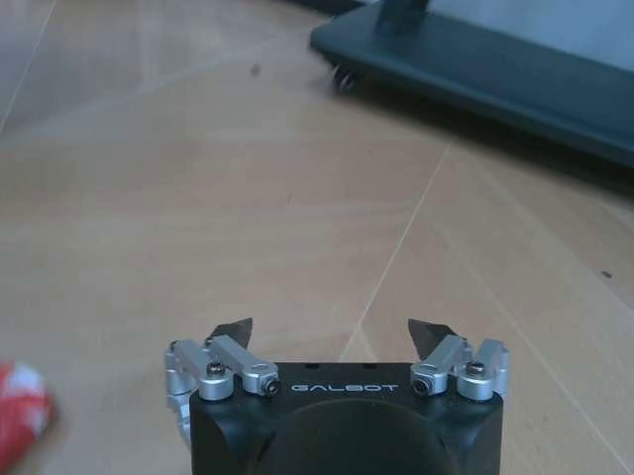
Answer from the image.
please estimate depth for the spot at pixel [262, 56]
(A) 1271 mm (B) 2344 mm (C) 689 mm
(C) 689 mm
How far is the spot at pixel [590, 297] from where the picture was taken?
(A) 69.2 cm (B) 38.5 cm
(B) 38.5 cm
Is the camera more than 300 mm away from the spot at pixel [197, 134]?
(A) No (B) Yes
(B) Yes
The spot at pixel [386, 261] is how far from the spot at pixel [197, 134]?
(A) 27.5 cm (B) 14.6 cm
(A) 27.5 cm
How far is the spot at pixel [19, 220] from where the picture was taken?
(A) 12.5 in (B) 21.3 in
(A) 12.5 in
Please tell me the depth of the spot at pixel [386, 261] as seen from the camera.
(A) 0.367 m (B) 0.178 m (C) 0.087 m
(A) 0.367 m
